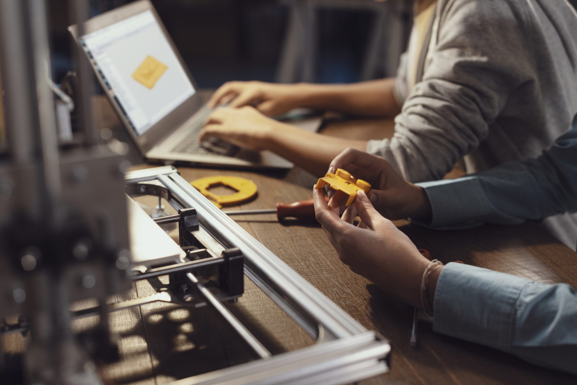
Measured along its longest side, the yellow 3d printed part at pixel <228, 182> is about 0.11 meters.
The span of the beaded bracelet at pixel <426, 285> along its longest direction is 0.06 meters.
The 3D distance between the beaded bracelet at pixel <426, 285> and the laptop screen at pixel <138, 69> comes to 0.72 meters.
